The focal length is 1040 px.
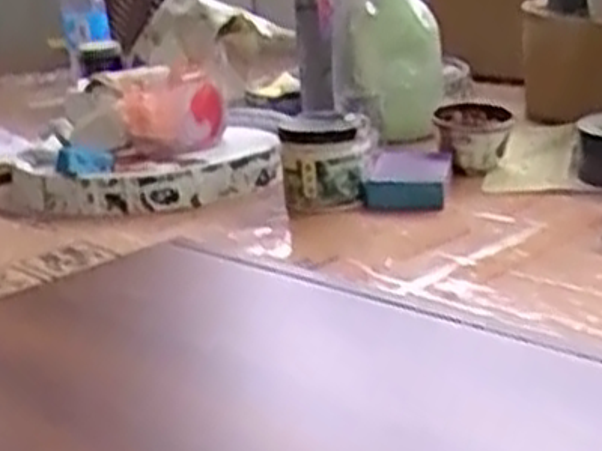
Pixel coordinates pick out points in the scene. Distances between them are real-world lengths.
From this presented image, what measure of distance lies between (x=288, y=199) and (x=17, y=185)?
28.5cm

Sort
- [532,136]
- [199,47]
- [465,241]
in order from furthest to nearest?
[199,47], [532,136], [465,241]

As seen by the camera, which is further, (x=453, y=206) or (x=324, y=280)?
(x=453, y=206)

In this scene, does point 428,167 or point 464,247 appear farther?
point 428,167

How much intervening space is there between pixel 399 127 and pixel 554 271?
39.5 centimetres

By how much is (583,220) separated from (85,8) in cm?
82.7

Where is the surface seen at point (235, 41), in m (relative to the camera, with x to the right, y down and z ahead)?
(-0.086, -0.245, 1.389)

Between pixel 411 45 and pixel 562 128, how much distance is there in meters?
0.175

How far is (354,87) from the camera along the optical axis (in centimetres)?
108.7

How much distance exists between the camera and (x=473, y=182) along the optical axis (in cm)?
99.9

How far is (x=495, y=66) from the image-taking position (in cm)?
128.3

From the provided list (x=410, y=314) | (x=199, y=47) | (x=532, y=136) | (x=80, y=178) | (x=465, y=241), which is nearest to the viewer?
(x=410, y=314)

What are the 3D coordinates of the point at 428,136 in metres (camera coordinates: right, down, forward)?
(0.137, -0.097, 1.119)

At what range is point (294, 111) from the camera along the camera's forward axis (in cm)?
109.8

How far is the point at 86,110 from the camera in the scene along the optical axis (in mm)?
1140

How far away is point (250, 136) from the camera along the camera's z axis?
1.104 meters

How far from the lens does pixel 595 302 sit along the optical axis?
0.701 metres

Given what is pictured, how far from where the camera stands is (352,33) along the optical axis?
105.7 cm

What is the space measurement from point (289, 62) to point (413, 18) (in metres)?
0.477

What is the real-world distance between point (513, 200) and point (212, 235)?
0.878ft

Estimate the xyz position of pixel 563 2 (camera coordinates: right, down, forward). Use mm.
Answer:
(264, -225, 1036)

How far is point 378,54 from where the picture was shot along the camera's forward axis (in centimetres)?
109.8

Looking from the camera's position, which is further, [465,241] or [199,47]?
[199,47]
